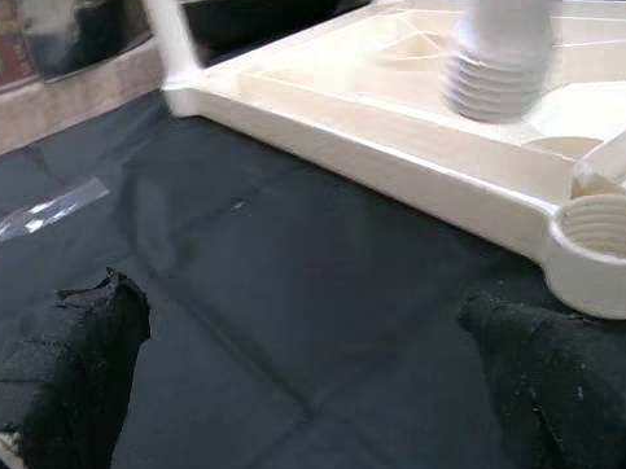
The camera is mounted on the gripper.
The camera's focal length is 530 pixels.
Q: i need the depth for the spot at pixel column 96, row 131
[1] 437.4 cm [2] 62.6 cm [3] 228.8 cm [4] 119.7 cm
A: [2] 62.6 cm
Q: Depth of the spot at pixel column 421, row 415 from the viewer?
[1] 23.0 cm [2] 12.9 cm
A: [1] 23.0 cm
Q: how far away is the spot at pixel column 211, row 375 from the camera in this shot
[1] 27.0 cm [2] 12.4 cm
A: [1] 27.0 cm
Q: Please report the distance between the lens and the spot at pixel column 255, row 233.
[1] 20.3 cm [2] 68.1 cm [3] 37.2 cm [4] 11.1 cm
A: [3] 37.2 cm
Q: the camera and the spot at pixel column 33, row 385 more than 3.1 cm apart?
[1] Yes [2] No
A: [1] Yes
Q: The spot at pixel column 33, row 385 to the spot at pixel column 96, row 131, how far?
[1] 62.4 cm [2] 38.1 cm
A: [1] 62.4 cm
